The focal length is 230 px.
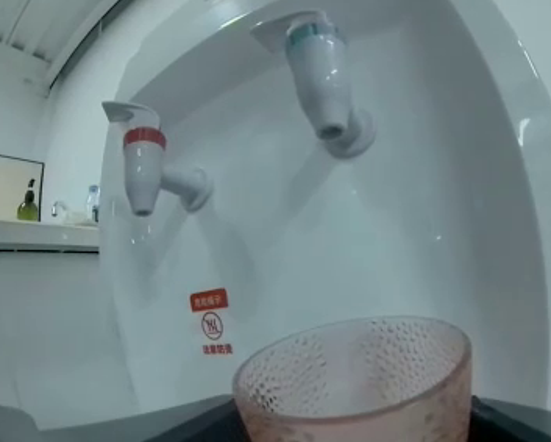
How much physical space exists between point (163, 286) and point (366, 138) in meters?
0.177

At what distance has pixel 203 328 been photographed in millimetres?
157

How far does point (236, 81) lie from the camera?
18.0cm

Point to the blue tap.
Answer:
[320,81]

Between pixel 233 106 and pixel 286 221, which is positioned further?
pixel 233 106

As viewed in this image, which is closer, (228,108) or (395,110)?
(395,110)

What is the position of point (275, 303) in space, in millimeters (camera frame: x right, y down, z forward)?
(-1, 46, 131)

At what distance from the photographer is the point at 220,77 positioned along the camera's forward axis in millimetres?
182

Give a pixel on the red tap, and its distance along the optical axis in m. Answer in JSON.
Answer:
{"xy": [150, 164], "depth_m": 0.136}

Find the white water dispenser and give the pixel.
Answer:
(475, 194)

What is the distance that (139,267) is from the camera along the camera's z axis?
20.2 centimetres

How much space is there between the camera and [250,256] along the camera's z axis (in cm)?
14.5

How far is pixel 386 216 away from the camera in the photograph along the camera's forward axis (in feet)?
0.356

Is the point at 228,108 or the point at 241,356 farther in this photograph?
the point at 228,108

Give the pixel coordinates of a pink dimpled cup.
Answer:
[353,436]

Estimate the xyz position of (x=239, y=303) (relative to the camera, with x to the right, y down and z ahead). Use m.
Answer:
(-0.024, 0.050, 0.144)

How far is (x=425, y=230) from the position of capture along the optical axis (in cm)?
9.7

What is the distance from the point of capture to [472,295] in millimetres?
78

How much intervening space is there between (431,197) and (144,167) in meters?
0.151

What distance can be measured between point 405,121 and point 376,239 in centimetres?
6.6

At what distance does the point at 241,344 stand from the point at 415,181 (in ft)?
0.455
